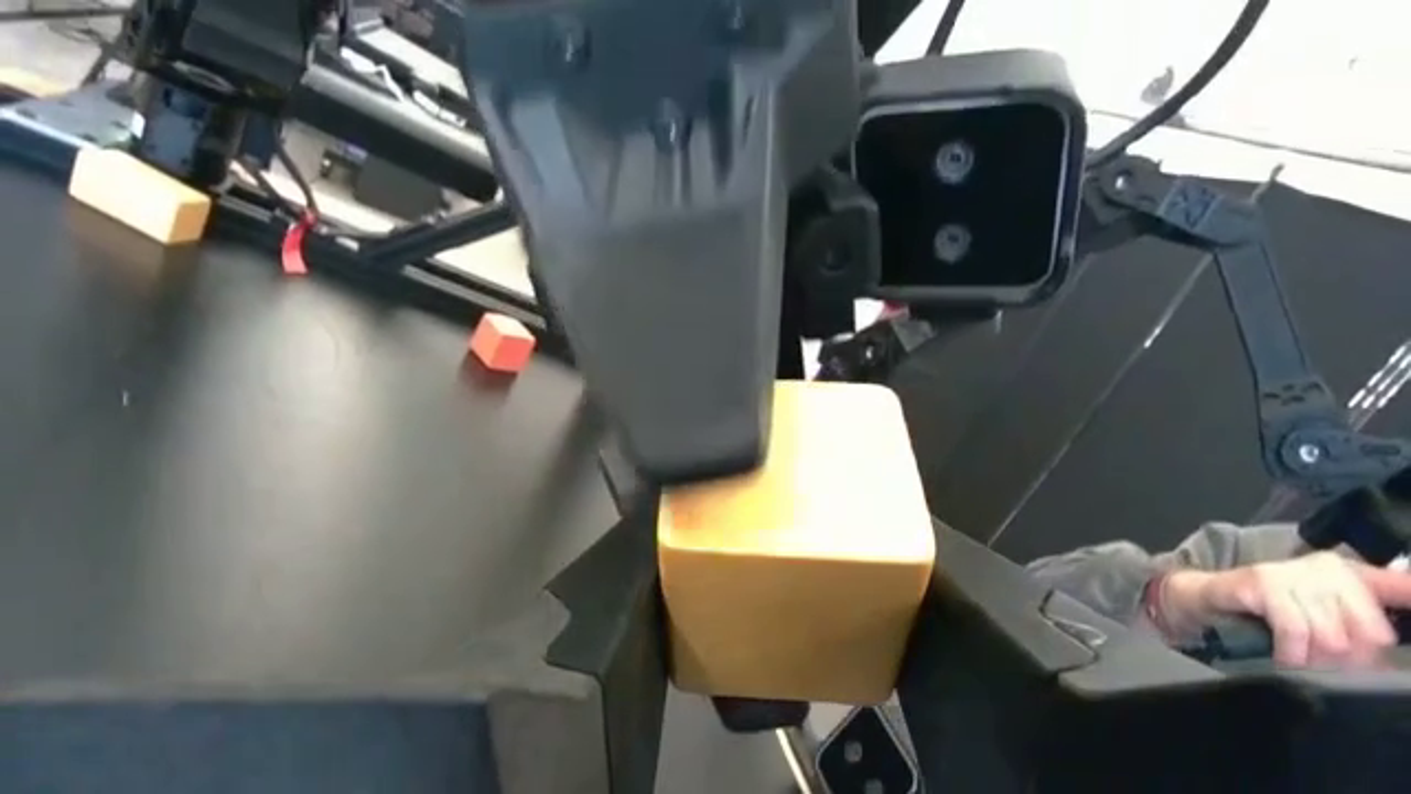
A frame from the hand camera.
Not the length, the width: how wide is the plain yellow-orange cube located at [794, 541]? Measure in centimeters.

Close to 2.8 cm.

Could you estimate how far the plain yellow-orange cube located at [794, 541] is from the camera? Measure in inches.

The plain yellow-orange cube located at [794, 541] sits about 2.7 in away.

